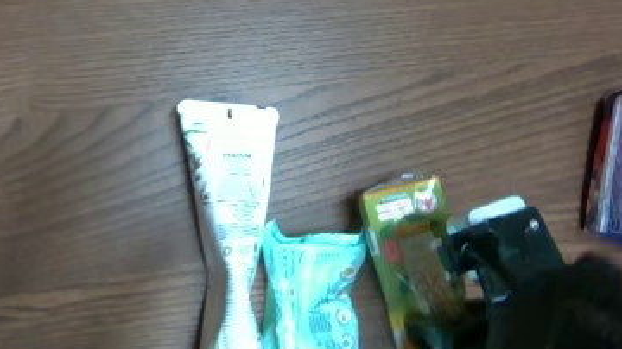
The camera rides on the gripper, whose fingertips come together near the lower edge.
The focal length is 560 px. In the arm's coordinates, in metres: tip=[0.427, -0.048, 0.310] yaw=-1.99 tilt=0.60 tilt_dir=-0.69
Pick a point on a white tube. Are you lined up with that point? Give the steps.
White tube: at (227, 130)
Spot straight below the gripper: (163, 231)
Error right in the picture ≈ 0.041 m
Error up in the picture ≈ 0.071 m
Picture right, in the arm's axes = (cos(yaw), sin(yaw)) = (cos(-1.99), sin(-1.99)) = (-0.407, -0.913)
Picture up, in the arm's axes = (-sin(yaw), cos(yaw)) = (0.913, -0.407)
Move = error right × picture right + error up × picture up = 0.041 × (-0.407, -0.913) + 0.071 × (0.913, -0.407) = (0.048, -0.066) m
New position = tip + move = (0.427, -0.048) + (0.048, -0.066) = (0.475, -0.114) m
Distance to move = √(0.048² + (-0.066)²) = 0.082 m
Lined up (within 0.02 m)? 0.082 ≥ 0.02, so no
